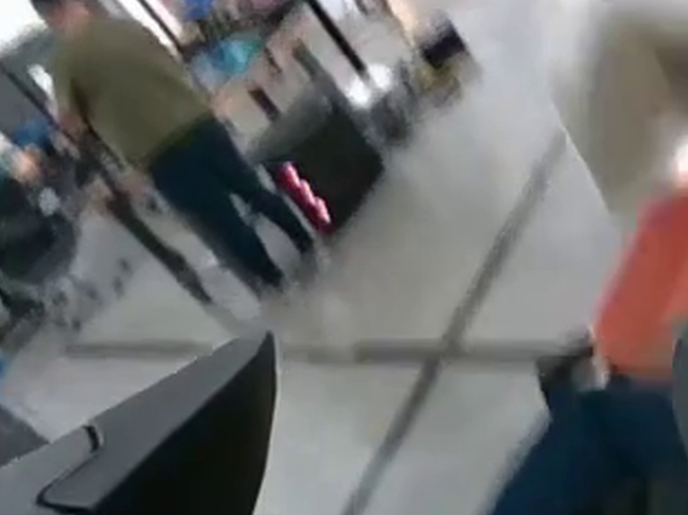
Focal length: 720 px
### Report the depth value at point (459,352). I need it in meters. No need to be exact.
2.33 meters.

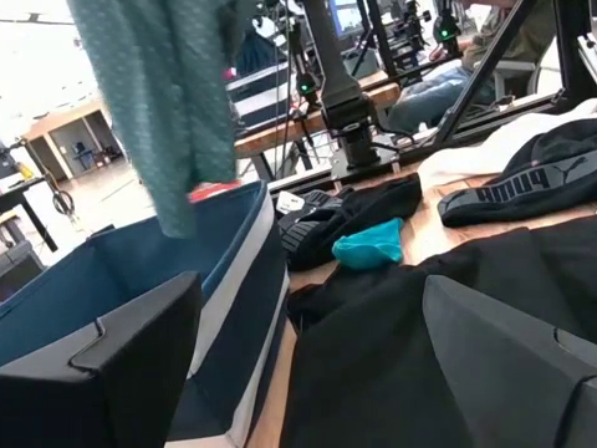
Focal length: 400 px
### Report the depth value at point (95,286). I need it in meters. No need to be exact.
0.48 meters.

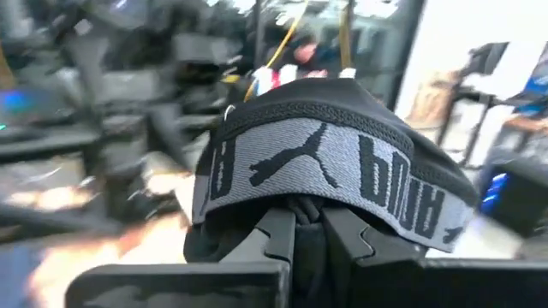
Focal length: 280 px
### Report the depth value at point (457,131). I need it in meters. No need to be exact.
3.85 meters.

